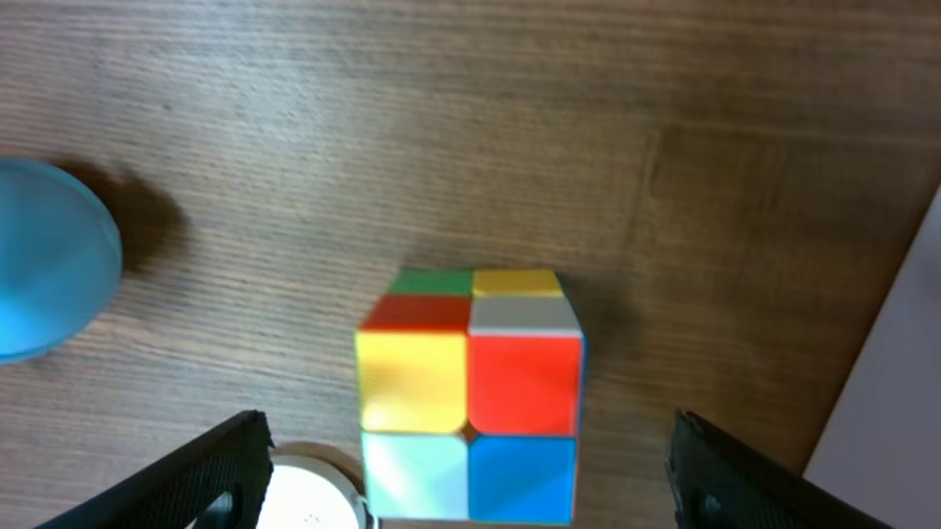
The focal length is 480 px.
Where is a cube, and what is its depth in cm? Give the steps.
Pixel: (468, 337)
Endpoints: (360, 396), (580, 396)
Size in pixels = 580 - 360 = 220 px
Actual size ≈ 4.8 cm
Distance = focal length · actual size / size in pixels = 480 · 4.8 / 220 = 10.5 cm
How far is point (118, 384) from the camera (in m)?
0.169
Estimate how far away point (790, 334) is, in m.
0.150
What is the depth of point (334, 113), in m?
0.141
